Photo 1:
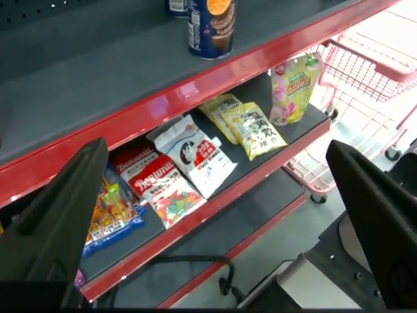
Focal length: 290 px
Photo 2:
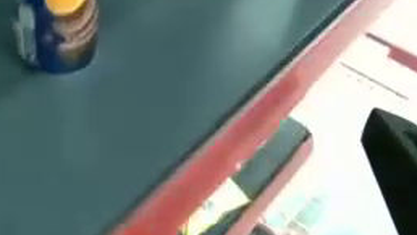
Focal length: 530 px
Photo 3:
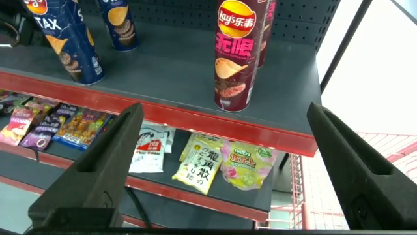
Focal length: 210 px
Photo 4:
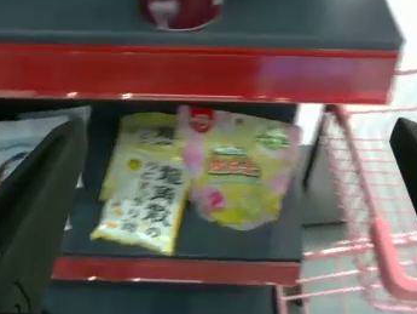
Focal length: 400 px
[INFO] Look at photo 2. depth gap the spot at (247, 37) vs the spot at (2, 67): 6.8 cm
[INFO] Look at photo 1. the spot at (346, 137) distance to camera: 147.3 cm
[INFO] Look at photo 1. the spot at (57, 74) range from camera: 39.0 cm
